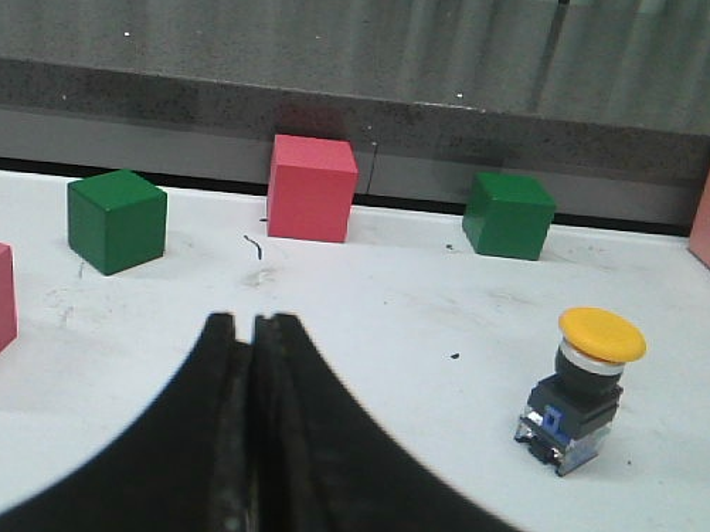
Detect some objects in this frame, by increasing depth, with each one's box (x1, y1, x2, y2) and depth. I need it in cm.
1. green cube: [68, 170, 167, 275], 44.2 cm
2. red cube: [266, 135, 359, 243], 50.5 cm
3. green cube: [462, 173, 556, 260], 52.1 cm

